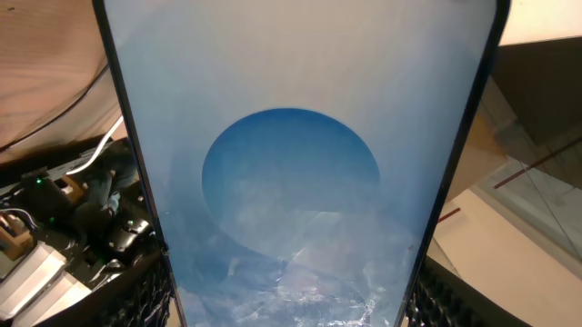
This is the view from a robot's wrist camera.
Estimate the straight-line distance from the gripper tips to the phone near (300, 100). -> That's about 5.7 cm.
